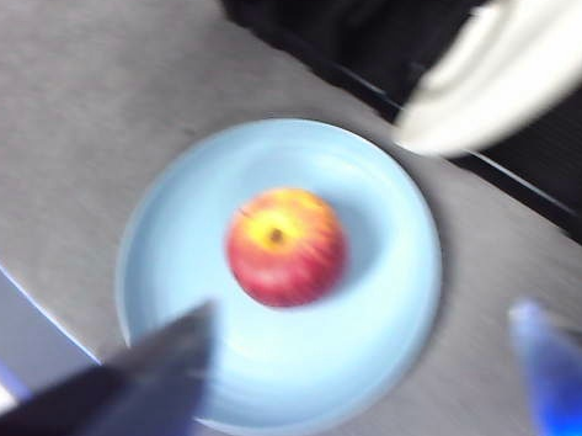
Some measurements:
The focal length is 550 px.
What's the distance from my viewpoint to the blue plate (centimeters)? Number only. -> 34.5
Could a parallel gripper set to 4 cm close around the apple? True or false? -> False.
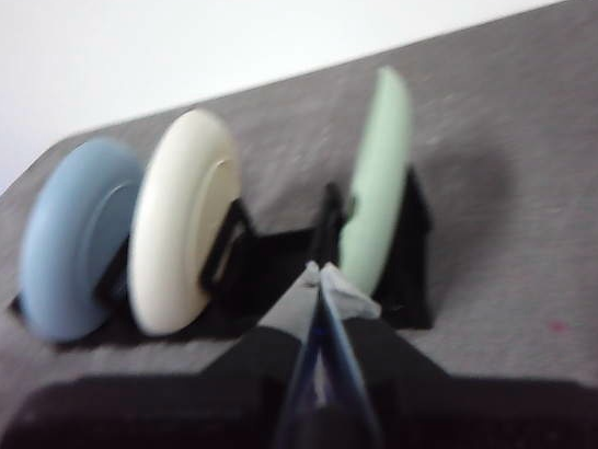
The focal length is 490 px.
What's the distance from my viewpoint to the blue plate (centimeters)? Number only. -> 41.5
